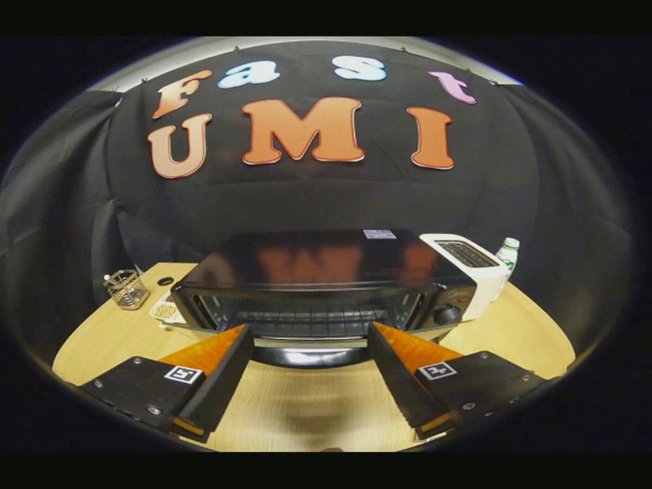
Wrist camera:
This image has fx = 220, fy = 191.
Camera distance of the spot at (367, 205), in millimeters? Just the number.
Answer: 720
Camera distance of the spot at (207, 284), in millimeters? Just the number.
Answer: 225
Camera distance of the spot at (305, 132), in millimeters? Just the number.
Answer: 624
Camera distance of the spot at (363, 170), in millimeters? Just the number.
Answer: 673
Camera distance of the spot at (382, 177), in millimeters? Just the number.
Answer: 679
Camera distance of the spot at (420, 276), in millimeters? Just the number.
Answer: 240
